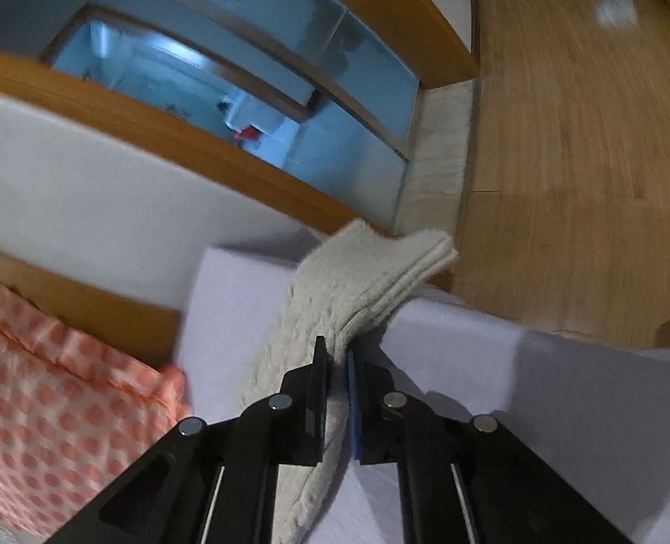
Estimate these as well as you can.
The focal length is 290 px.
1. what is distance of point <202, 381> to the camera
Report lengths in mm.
244 mm
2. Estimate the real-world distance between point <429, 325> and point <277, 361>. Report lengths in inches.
3.4 in
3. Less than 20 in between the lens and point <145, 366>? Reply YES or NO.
YES
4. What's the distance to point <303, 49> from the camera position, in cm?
69.7 cm
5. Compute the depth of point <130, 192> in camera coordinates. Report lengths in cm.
29.3 cm
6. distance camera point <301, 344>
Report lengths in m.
0.143 m
